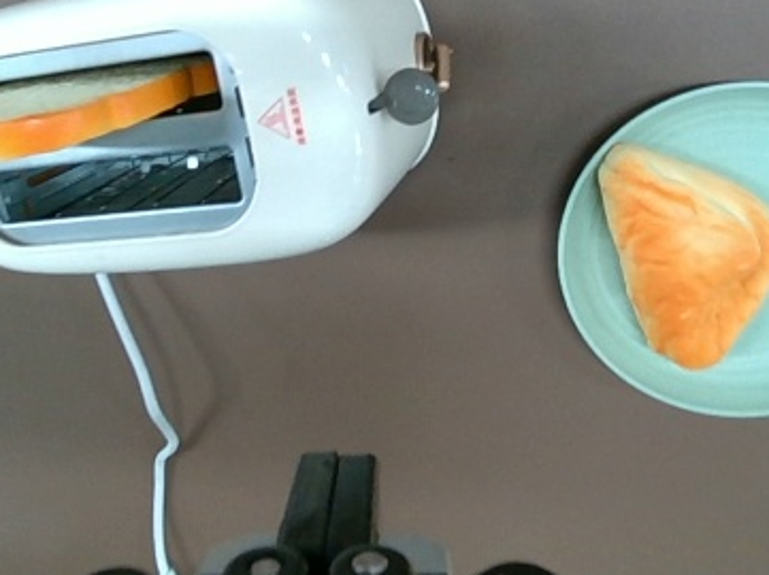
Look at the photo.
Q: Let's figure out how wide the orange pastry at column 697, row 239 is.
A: The span of the orange pastry at column 697, row 239 from edge to edge is 10.2 centimetres.
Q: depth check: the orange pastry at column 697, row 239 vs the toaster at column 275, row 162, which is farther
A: Between the toaster at column 275, row 162 and the orange pastry at column 697, row 239, the one that lies farther from the camera is the orange pastry.
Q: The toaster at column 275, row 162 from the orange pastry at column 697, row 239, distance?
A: The straight-line distance between the toaster at column 275, row 162 and the orange pastry at column 697, row 239 is 22.9 centimetres.
